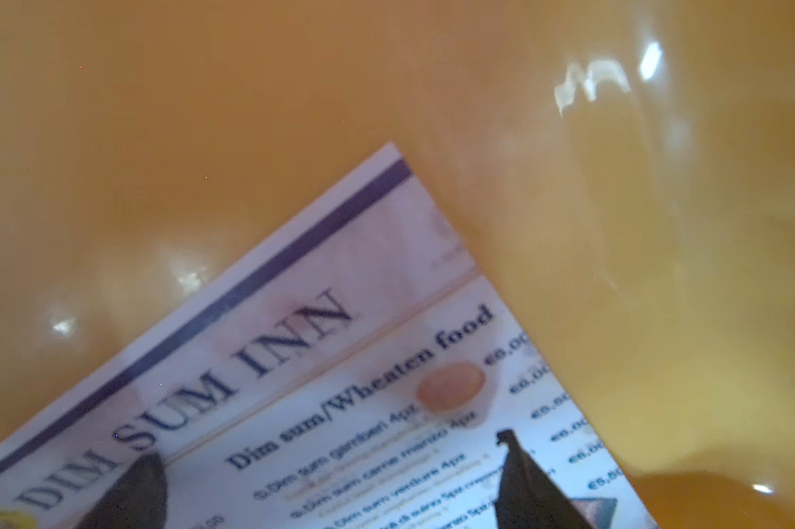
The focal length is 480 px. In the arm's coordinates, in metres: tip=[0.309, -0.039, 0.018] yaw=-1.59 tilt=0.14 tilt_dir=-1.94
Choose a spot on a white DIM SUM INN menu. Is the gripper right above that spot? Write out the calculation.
White DIM SUM INN menu: at (321, 393)
Where the gripper would land: (329, 452)
Error right in the picture ~ -0.001 m
Error up in the picture ~ 0.018 m
Picture right, in the arm's axes = (cos(yaw), sin(yaw)) = (cos(-1.59), sin(-1.59)) = (-0.019, -1.000)
Picture up, in the arm's axes = (-sin(yaw), cos(yaw)) = (1.000, -0.019)
Move = error right * picture right + error up * picture up = -0.001 * (-0.019, -1.000) + 0.018 * (1.000, -0.019) = (0.018, 0.001) m
New position = tip + move = (0.309, -0.039) + (0.018, 0.001) = (0.327, -0.038) m
Length of the move = sqrt(0.018**2 + 0.001**2) = 0.018 m
Lined up (within 0.02 m)? 0.018 < 0.02, so yes
